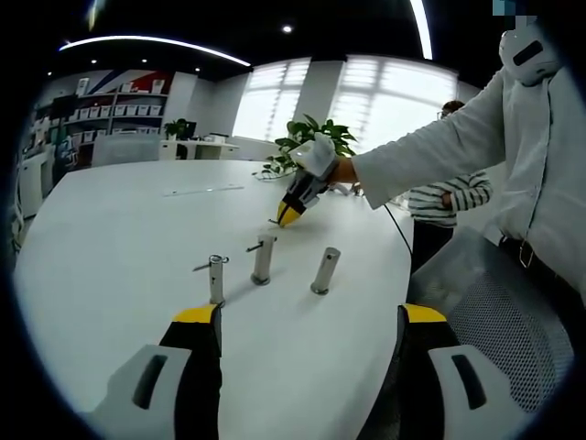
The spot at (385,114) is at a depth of 2165 mm.
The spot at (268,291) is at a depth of 236 mm.
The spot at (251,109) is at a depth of 3551 mm.
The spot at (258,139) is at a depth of 3548 mm.
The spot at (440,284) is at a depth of 274 mm.
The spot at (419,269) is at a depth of 356 mm.
